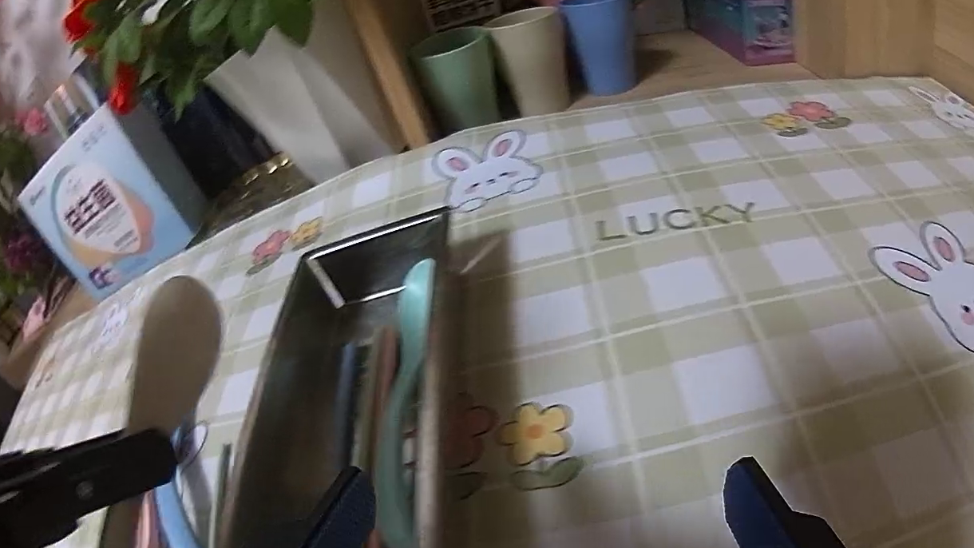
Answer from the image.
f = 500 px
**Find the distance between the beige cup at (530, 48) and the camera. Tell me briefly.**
The depth is 15.4 inches.

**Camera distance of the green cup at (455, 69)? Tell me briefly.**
It's 14.7 inches away.

